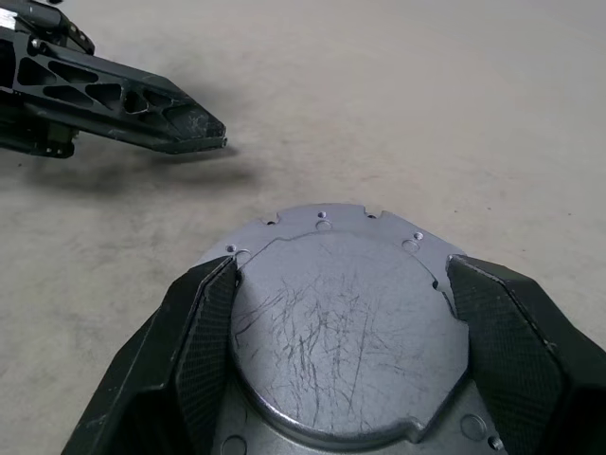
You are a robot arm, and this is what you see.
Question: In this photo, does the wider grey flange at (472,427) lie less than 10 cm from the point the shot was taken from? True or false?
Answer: True

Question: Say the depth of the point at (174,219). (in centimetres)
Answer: 15.2 cm

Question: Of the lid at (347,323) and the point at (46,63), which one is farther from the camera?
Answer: The point at (46,63)

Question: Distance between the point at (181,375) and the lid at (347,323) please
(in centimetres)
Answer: 4.4 cm

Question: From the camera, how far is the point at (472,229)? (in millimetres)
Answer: 151 mm

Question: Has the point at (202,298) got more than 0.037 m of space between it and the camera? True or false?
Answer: True

